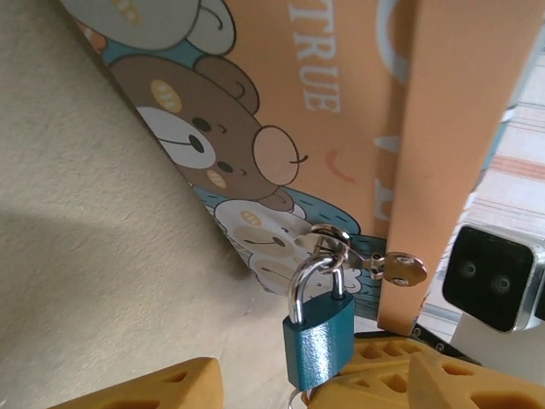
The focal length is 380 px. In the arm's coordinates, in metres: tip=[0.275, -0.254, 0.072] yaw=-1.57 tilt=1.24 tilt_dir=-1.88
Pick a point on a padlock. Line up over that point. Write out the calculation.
Padlock: at (319, 344)
Spot straight below the gripper: (124, 304)
Error right in the image ≈ 0.013 m
Error up in the image ≈ -0.010 m
Image right, in the arm's axes = (cos(yaw), sin(yaw)) = (cos(-1.57), sin(-1.57)) = (0.001, -1.000)
Image up, in the arm's axes = (-sin(yaw), cos(yaw)) = (1.000, 0.001)
Move = error right × image right + error up × image up = 0.013 × (0.001, -1.000) + (-0.010) × (1.000, 0.001) = (-0.010, -0.013) m
Goal = tip + move = (0.275, -0.254) + (-0.010, -0.013) = (0.265, -0.267) m
Length of the move = √((-0.010)² + (-0.013)²) = 0.016 m
Lined up before moving (within 0.02 m)? 0.016 < 0.02, so yes
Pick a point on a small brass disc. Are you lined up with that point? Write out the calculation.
Small brass disc: at (403, 268)
Spot straight below the gripper: (124, 304)
Error right in the image ≈ 0.032 m
Error up in the image ≈ 0.009 m
Image right, in the arm's axes = (cos(yaw), sin(yaw)) = (cos(-1.57), sin(-1.57)) = (0.001, -1.000)
Image up, in the arm's axes = (-sin(yaw), cos(yaw)) = (1.000, 0.001)
Move = error right × image right + error up × image up = 0.032 × (0.001, -1.000) + 0.009 × (1.000, 0.001) = (0.009, -0.032) m
Goal = tip + move = (0.275, -0.254) + (0.009, -0.032) = (0.284, -0.286) m
Length of the move = √(0.009² + (-0.032)²) = 0.033 m
Lined up (within 0.02 m)? 0.033 ≥ 0.02, so no
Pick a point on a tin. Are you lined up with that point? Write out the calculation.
Tin: at (292, 88)
Spot straight below the gripper: (124, 304)
Error right in the image ≈ 0.015 m
Error up in the image ≈ 0.063 m
Image right, in the arm's axes = (cos(yaw), sin(yaw)) = (cos(-1.57), sin(-1.57)) = (0.001, -1.000)
Image up, in the arm's axes = (-sin(yaw), cos(yaw)) = (1.000, 0.001)
Move = error right × image right + error up × image up = 0.015 × (0.001, -1.000) + 0.063 × (1.000, 0.001) = (0.063, -0.015) m
Goal = tip + move = (0.275, -0.254) + (0.063, -0.015) = (0.338, -0.269) m
Length of the move = √(0.063² + (-0.015)²) = 0.065 m
Lined up (within 0.02 m)? 0.065 ≥ 0.02, so no
